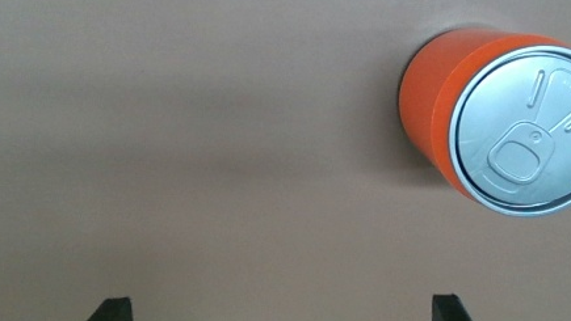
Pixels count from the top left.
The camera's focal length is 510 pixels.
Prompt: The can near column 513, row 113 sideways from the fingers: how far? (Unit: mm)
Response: Right by 195 mm.

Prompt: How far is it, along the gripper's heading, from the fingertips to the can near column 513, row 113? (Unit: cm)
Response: ~31 cm.

